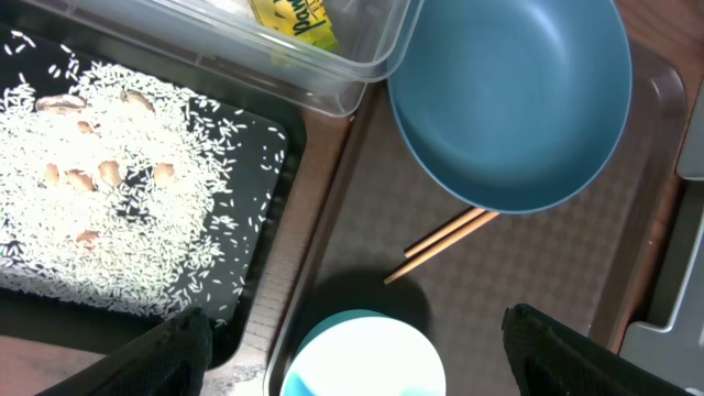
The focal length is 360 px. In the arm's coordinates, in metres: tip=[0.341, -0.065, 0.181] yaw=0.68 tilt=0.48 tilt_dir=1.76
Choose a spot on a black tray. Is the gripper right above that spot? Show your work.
Black tray: pixel (551, 259)
Going straight down, the gripper lands at: (295, 232)
Gap right in the image ~ 0.235 m
Gap up in the image ~ -0.029 m
Image right, in the arm's axes = (cos(yaw), sin(yaw)) = (cos(0.68), sin(0.68)) = (0.778, 0.629)
Image up, in the arm's axes = (-sin(yaw), cos(yaw)) = (-0.629, 0.778)
Move = gap right * image right + gap up * image up = 0.235 * (0.778, 0.629) + (-0.029) * (-0.629, 0.778) = (0.201, 0.125) m
Goal = tip + move = (0.341, -0.065) + (0.201, 0.125) = (0.542, 0.060) m
Length of the move = sqrt(0.201**2 + 0.125**2) = 0.237 m
Lined up (within 0.02 m)? 0.237 >= 0.02, so no
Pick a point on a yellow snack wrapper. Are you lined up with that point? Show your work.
Yellow snack wrapper: pixel (297, 17)
Going straight down, the gripper lands at: (295, 232)
Gap right in the image ~ -0.002 m
Gap up in the image ~ 0.150 m
Image right, in the arm's axes = (cos(yaw), sin(yaw)) = (cos(0.68), sin(0.68)) = (0.778, 0.629)
Image up, in the arm's axes = (-sin(yaw), cos(yaw)) = (-0.629, 0.778)
Move = gap right * image right + gap up * image up = -0.002 * (0.778, 0.629) + 0.150 * (-0.629, 0.778) = (-0.096, 0.115) m
Goal = tip + move = (0.341, -0.065) + (-0.096, 0.115) = (0.245, 0.050) m
Length of the move = sqrt((-0.096)**2 + 0.115**2) = 0.150 m
Lined up (within 0.02 m)? 0.150 >= 0.02, so no
